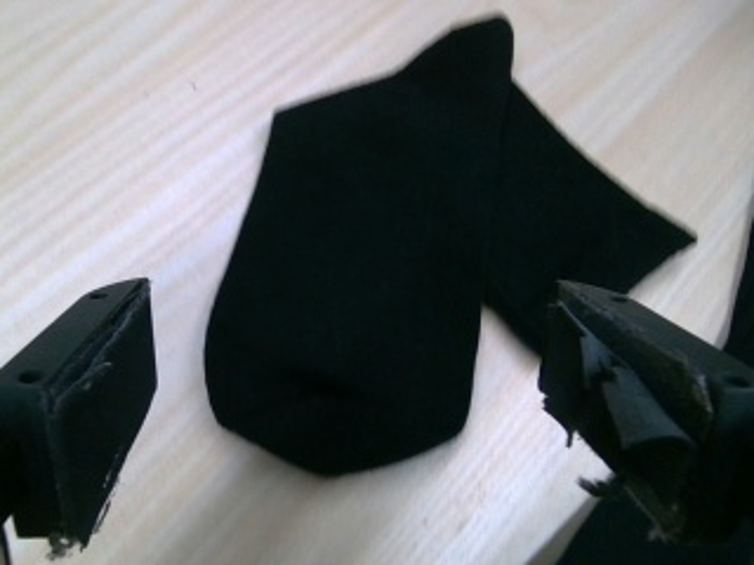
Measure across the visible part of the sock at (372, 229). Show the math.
Real span ≈ 11.1 cm
Edge pixels: (279, 116), (475, 354)
Span in pixels = √((475 − 279)² + (354 − 116)²) = 308 px
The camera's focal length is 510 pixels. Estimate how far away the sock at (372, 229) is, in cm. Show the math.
Depth = focal length × real span ÷ span in pixels = 510 × 11.1 ÷ 308 = 18.4 cm
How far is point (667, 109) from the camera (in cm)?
20.9
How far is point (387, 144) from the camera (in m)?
0.191
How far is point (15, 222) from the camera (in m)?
0.170
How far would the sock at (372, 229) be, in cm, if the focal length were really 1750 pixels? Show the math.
Depth = focal length × real span ÷ span in pixels = 1750 × 11.1 ÷ 308 = 63.1 cm
